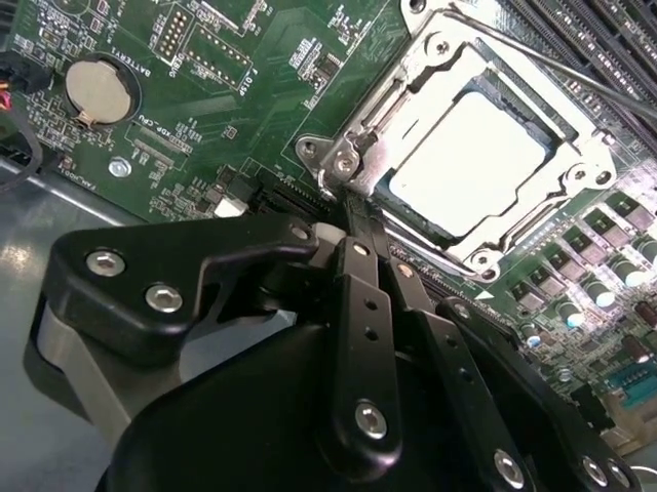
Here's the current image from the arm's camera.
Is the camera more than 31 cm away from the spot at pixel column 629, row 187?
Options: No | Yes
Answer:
No
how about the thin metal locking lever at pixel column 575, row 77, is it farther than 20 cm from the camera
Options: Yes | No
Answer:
No
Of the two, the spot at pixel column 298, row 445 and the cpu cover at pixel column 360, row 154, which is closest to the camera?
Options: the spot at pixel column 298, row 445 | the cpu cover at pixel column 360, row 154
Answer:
the spot at pixel column 298, row 445
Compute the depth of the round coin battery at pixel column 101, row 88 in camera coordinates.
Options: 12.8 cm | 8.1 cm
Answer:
12.8 cm
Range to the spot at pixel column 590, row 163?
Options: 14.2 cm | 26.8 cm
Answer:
14.2 cm
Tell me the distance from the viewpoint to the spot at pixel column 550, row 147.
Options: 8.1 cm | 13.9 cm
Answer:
13.9 cm
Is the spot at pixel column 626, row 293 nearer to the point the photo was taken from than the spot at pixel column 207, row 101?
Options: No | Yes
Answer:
No
